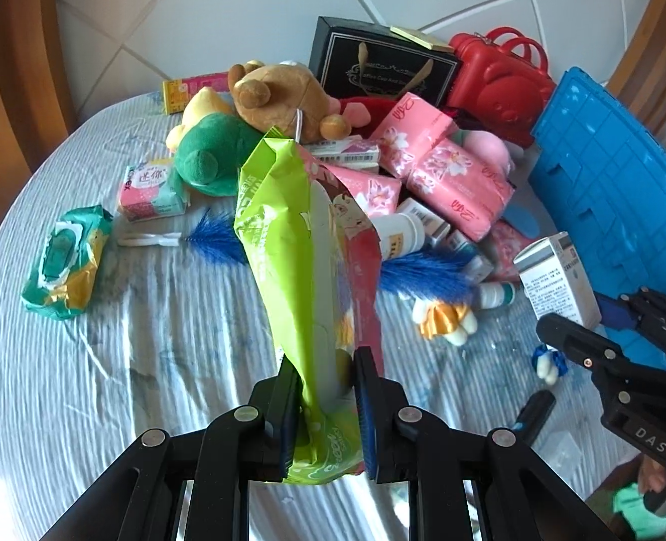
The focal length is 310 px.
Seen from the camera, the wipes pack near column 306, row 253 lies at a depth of 4.1 inches.
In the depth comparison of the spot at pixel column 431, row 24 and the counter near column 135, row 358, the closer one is the counter near column 135, row 358.
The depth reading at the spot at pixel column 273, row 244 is 4.0 inches.
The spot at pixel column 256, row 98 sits 11.0 inches from the camera.
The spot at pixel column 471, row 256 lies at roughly 13.3 inches from the camera.
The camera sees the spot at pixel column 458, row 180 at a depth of 13.1 inches.
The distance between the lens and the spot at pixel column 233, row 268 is 13.1 inches.
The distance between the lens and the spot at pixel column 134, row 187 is 12.3 inches.
